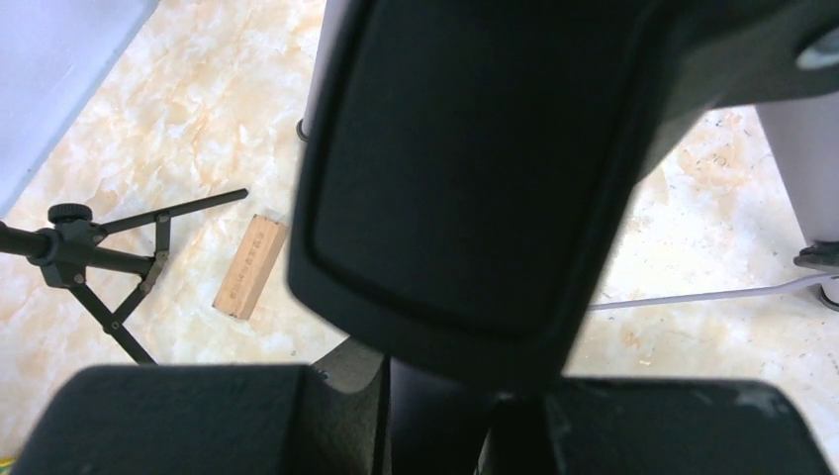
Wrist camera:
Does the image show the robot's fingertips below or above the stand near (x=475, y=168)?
below

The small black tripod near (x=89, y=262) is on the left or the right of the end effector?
left

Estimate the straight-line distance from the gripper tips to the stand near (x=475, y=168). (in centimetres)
11.1

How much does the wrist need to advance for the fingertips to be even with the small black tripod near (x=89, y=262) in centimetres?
8.0

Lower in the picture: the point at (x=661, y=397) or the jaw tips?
the point at (x=661, y=397)

